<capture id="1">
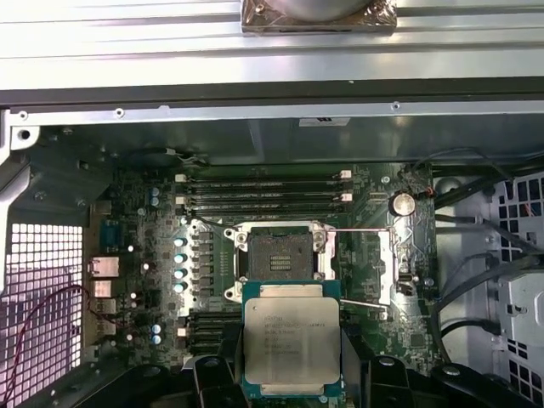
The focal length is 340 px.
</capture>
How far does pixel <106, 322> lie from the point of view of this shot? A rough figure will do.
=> Around 0.29 m.
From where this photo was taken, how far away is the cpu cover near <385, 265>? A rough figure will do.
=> Maybe 0.30 m.
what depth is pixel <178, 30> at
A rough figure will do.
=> The depth is 0.34 m.
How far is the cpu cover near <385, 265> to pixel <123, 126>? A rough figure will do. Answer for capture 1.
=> Approximately 0.24 m.
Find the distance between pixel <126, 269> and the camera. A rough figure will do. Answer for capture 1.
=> About 0.30 m from the camera.
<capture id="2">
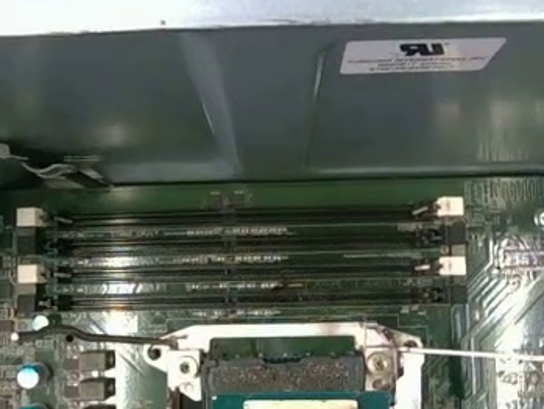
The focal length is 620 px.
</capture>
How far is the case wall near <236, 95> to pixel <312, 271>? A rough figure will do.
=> Best guess: 0.10 m.
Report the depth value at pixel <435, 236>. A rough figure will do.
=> 0.22 m, roughly.
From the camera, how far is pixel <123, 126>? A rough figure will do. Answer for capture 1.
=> About 0.18 m.
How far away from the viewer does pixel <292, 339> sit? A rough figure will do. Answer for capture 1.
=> Roughly 0.15 m from the viewpoint.
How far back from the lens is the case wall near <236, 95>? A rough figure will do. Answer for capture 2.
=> That's 0.15 m.
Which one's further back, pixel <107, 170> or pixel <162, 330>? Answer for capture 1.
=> Pixel <162, 330>.
